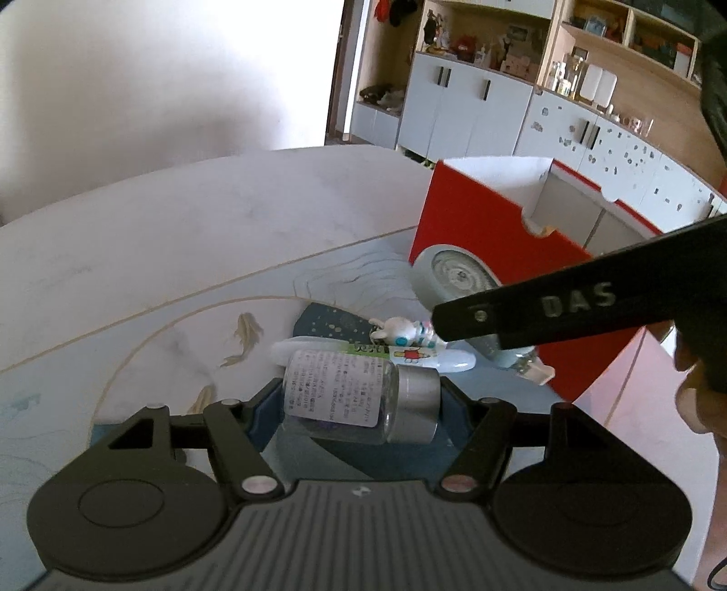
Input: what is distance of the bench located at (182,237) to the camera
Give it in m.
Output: Roughly 0.307 m.
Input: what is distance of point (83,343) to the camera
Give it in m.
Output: Roughly 0.198 m.
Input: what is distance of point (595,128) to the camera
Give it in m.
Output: Roughly 1.292 m.
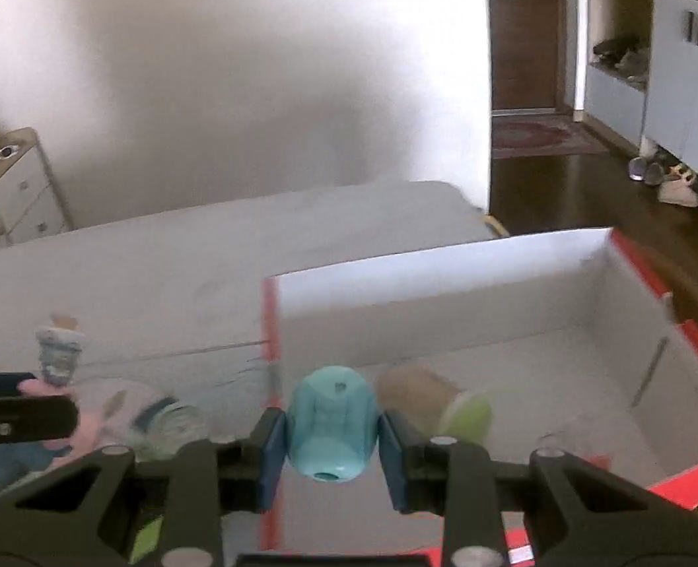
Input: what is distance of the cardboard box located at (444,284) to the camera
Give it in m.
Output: Roughly 0.347 m.
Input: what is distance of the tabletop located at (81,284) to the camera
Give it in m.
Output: Roughly 0.507 m.
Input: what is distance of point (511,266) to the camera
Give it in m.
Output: Roughly 0.338 m.
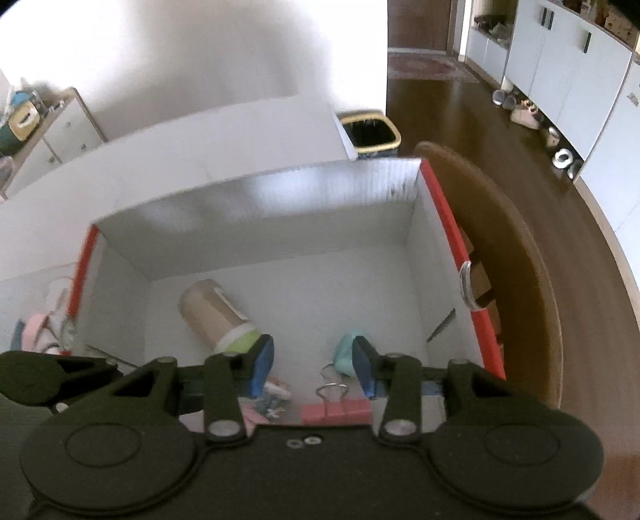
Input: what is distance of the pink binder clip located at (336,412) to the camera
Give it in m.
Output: Roughly 0.186 m.
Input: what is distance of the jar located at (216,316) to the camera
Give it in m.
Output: Roughly 0.209 m.
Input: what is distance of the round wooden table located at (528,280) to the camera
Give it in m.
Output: Roughly 0.218 m.
